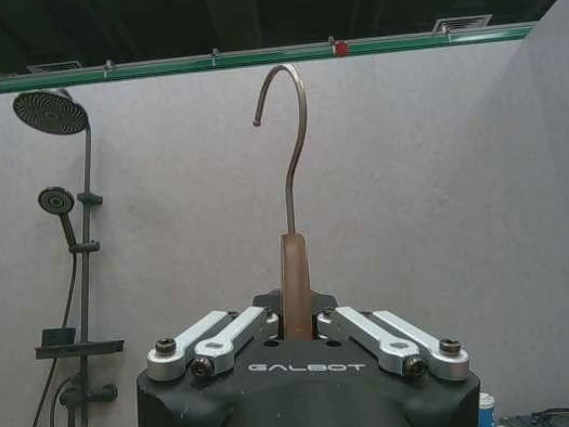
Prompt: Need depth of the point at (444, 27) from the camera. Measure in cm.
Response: Roughly 380.0 centimeters.

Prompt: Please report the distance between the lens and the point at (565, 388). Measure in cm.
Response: 148.4 centimeters, roughly.

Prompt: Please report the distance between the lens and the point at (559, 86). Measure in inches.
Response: Somewhere near 61.8 inches.

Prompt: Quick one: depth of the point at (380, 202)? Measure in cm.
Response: Roughly 163.2 centimeters.

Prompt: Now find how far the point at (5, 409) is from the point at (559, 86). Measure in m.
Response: roughly 2.332 meters

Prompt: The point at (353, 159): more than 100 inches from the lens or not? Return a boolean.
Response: False

